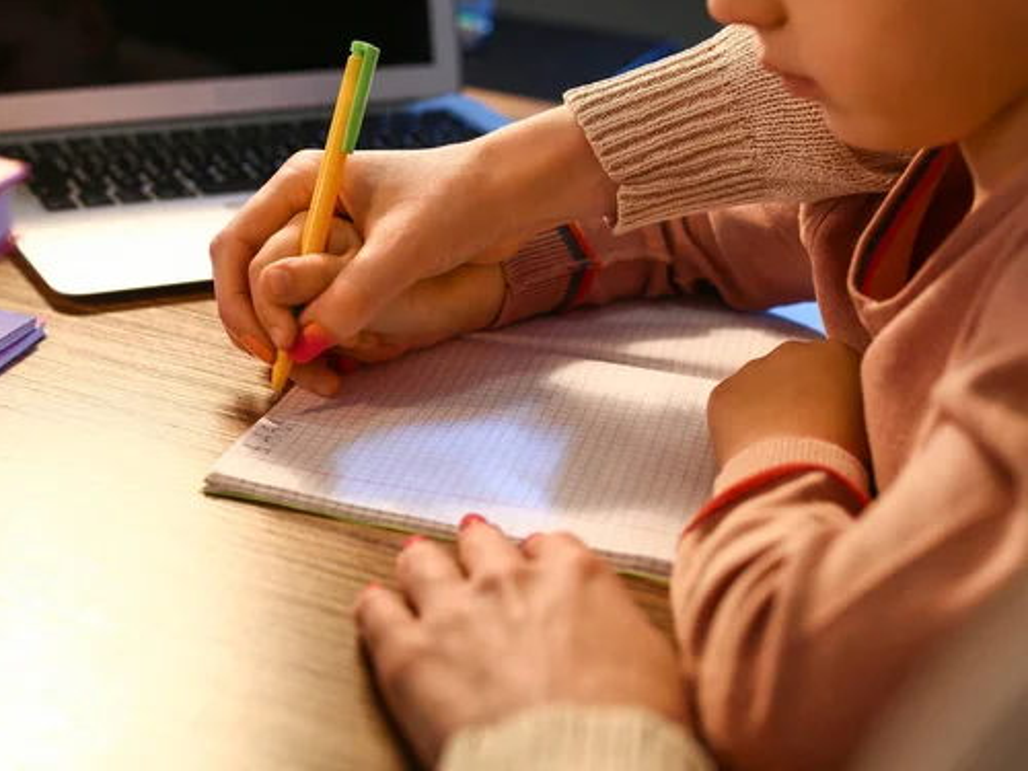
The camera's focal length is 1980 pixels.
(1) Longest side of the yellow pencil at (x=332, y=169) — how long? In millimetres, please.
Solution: 145 millimetres
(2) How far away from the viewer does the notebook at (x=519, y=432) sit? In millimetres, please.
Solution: 782 millimetres
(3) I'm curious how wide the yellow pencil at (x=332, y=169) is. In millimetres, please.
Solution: 7 millimetres
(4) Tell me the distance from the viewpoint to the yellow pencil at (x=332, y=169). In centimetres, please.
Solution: 81.5 centimetres
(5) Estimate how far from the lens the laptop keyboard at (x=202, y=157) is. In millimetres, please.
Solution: 1035 millimetres
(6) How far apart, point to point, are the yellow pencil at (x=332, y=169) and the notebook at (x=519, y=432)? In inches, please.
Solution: 5.3 inches
